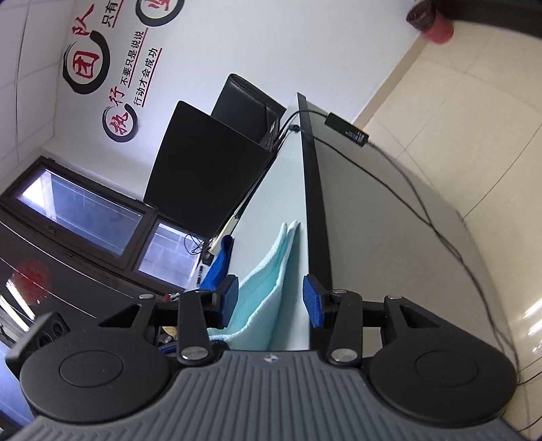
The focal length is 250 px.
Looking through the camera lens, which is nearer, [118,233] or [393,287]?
[393,287]

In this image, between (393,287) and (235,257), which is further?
(235,257)

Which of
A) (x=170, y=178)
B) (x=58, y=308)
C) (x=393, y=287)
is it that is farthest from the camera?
(x=58, y=308)

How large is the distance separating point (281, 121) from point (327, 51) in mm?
1228

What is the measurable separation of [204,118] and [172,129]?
0.252 ft

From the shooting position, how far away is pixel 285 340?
0.172 m

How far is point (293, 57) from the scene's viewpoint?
1444 mm

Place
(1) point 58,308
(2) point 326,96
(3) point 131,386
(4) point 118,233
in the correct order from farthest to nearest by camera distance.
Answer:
1. (4) point 118,233
2. (2) point 326,96
3. (1) point 58,308
4. (3) point 131,386

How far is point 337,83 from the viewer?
154.5 centimetres

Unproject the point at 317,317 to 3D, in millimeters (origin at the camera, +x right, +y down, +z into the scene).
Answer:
(20, 40, 98)

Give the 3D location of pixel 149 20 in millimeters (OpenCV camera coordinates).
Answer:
(-845, -1418, 1235)

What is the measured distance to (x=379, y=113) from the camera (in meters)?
1.579

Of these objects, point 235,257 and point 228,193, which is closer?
point 235,257

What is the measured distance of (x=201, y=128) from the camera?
0.467 meters

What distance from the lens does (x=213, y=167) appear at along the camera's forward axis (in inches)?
20.67

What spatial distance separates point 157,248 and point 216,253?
147.8 cm

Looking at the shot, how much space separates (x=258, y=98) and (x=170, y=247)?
59.74 inches

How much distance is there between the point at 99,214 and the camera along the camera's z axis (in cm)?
177.7

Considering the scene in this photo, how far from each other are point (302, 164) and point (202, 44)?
1625mm

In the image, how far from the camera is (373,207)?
328 millimetres

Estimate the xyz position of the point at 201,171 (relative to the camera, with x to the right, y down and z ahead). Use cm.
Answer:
(-14.5, -10.6, 53.5)

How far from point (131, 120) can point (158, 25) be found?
0.822 meters

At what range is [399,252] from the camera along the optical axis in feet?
0.963
